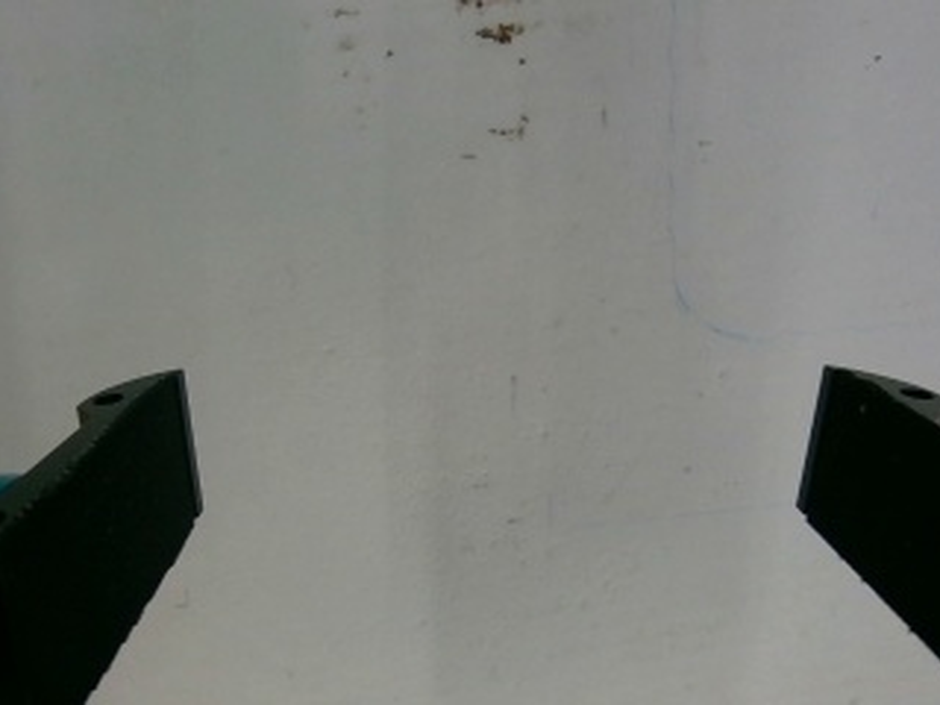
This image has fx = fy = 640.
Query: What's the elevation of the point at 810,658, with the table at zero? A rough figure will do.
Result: 0 millimetres
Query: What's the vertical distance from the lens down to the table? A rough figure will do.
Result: 239 millimetres
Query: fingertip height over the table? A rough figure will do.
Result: 130 millimetres
